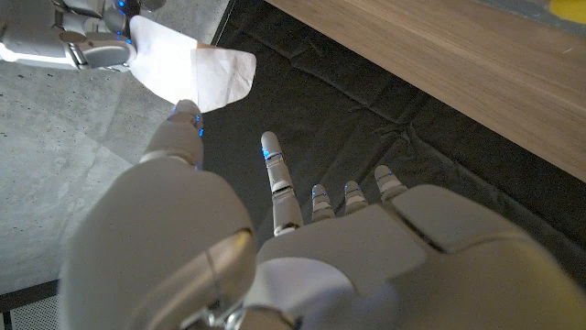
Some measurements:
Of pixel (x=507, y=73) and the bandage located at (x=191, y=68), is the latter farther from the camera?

no

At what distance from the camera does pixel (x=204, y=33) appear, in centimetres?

82.0 cm

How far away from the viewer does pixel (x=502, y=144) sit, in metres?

0.408 m

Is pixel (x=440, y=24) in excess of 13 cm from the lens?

yes

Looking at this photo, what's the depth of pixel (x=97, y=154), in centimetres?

81.1 cm

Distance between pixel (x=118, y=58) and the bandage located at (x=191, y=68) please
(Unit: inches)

2.0 in

